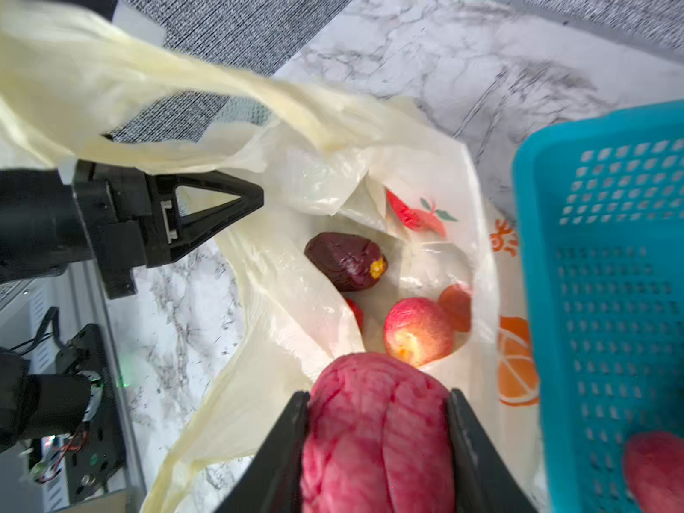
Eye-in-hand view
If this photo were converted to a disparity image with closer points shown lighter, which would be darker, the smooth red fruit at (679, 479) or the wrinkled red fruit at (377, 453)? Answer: the smooth red fruit
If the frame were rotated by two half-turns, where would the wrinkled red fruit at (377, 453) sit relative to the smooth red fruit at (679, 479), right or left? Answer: left
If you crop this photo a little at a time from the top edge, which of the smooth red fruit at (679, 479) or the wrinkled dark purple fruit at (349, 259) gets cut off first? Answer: the wrinkled dark purple fruit
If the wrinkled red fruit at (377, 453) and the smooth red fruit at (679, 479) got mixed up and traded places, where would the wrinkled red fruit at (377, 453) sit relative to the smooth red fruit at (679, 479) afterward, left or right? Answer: right
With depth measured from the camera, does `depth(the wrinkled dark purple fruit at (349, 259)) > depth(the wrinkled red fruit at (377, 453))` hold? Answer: yes
